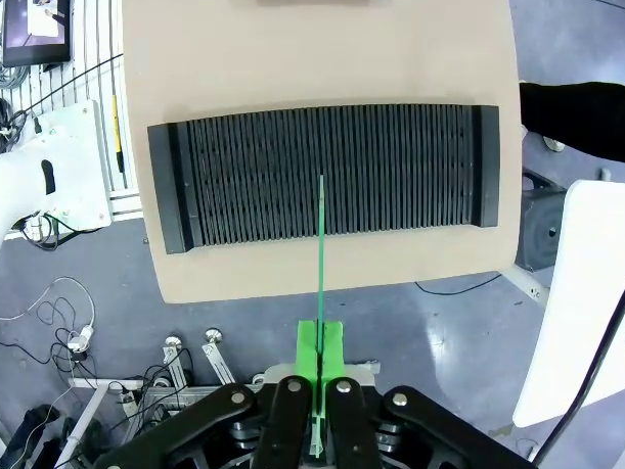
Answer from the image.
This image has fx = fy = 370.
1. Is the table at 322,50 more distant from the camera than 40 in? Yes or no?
No.
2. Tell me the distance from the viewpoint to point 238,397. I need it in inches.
Around 3.9 in.
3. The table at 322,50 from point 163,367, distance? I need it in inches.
Around 64.2 in.
